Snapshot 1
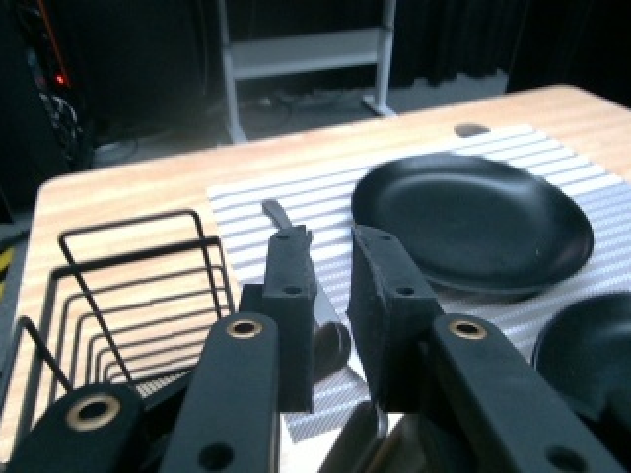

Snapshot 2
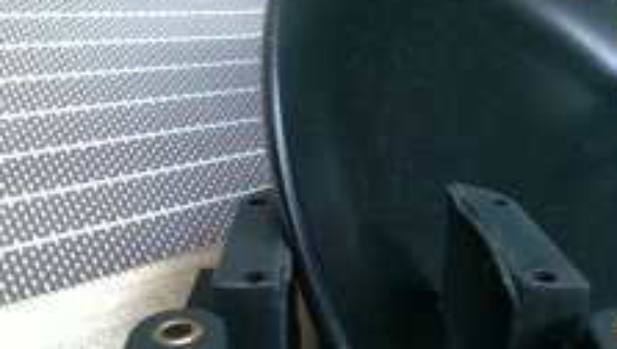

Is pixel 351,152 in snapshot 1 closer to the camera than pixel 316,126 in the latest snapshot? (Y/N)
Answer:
N.
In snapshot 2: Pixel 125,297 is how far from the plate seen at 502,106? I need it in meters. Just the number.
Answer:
0.12
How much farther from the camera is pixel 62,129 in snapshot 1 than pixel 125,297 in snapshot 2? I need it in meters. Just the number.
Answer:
1.35
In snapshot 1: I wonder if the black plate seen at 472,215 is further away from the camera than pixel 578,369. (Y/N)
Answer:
Y.
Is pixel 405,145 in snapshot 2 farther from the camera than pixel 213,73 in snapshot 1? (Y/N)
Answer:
N.
